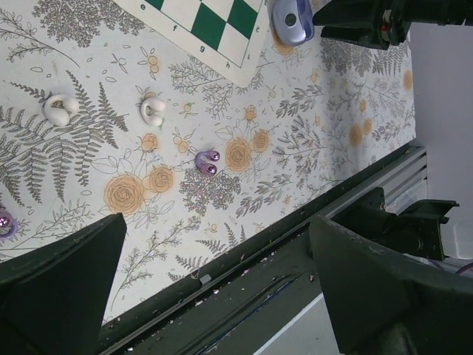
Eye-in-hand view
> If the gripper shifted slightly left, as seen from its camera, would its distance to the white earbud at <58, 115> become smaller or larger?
smaller
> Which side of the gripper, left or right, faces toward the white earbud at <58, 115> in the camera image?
left
